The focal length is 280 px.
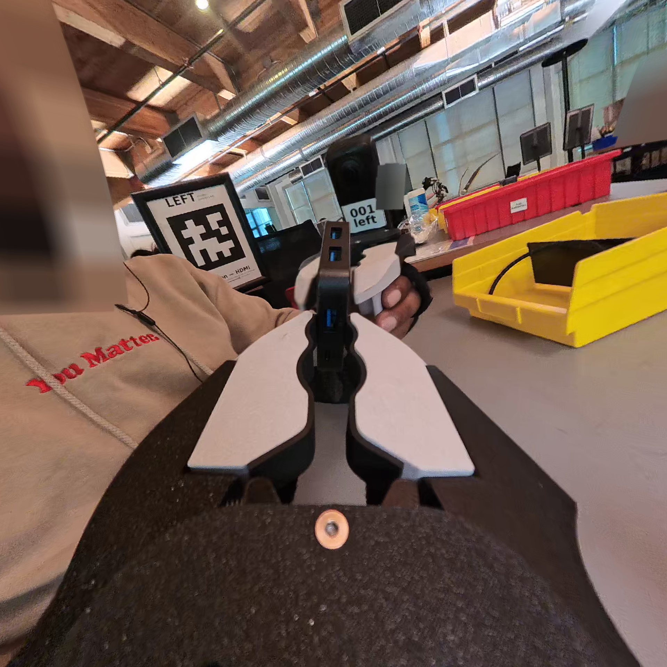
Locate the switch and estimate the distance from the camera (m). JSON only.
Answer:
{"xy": [332, 288], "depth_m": 0.117}

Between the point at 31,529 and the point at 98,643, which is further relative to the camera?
the point at 31,529

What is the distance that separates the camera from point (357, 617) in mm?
40

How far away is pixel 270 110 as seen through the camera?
3479 mm

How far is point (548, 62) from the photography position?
10.529 feet

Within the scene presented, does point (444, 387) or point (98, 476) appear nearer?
point (444, 387)

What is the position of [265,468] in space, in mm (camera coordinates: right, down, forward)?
(-16, 31, 65)

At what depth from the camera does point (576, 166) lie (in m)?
0.725

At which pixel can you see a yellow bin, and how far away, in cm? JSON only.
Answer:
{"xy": [541, 310], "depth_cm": 32.0}

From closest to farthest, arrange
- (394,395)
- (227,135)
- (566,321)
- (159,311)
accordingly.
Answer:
(394,395) < (566,321) < (159,311) < (227,135)

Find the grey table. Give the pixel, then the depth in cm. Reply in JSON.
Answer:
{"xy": [541, 415], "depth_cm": 25.1}

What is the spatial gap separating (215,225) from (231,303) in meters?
0.413

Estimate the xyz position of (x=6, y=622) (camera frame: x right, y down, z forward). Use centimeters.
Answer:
(-24.3, 21.5, 20.8)

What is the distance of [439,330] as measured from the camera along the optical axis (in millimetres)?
480

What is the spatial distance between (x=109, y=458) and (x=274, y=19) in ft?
15.766

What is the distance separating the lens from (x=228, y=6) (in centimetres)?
290.4

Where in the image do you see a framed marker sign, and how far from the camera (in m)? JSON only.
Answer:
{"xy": [205, 238], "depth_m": 0.751}

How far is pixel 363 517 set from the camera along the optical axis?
0.051 meters

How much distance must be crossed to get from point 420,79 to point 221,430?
6558mm

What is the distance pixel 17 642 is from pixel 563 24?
7.681 meters

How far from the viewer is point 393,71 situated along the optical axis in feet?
15.028
